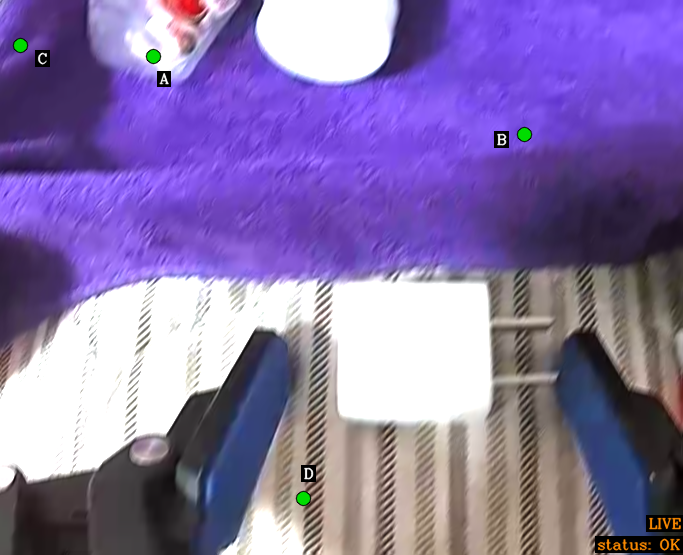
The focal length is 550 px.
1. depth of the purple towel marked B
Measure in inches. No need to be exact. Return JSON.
{"answer_in": 5}
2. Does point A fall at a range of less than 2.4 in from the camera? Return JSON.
{"answer": false}
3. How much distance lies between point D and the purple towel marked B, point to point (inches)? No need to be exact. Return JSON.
{"answer_in": 4}
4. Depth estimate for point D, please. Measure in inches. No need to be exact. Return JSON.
{"answer_in": 5}
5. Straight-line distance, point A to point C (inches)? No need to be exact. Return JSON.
{"answer_in": 2}
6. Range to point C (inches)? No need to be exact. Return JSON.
{"answer_in": 5}
